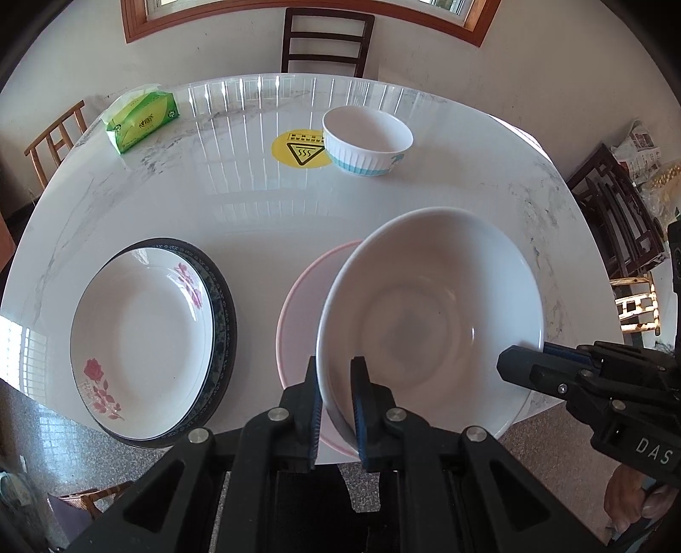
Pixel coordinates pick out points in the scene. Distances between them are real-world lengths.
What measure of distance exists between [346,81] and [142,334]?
0.604 metres

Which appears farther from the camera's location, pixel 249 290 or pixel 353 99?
pixel 353 99

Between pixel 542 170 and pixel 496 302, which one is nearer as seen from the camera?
pixel 496 302

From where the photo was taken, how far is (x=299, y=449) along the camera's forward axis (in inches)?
2.74

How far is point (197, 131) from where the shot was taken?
0.324 metres

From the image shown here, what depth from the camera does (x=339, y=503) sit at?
0.312 metres

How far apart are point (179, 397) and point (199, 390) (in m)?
0.036

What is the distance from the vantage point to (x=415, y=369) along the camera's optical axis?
0.146 m

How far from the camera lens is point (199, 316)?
0.197 meters

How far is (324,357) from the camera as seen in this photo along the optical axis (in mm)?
95

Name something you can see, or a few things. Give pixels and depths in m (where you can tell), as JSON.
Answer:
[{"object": "yellow warning sticker", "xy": [300, 149], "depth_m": 0.323}, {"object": "smaller white bowl", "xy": [367, 141], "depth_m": 0.327}, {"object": "green tissue pack", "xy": [142, 121]}, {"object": "round marble table", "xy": [212, 204], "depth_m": 0.271}, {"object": "pink plate", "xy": [297, 314], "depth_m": 0.154}, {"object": "flowered plate", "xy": [141, 340], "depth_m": 0.191}]

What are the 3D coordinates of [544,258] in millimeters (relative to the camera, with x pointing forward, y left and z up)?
(321, -337, 58)

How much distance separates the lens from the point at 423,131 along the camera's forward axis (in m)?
0.391

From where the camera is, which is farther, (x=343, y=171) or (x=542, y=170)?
(x=542, y=170)

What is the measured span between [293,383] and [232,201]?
0.753 ft

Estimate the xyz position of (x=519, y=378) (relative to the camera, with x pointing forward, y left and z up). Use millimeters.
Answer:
(99, -89, -41)

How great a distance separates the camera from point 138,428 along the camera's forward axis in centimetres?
14.9

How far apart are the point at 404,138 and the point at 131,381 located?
0.410m
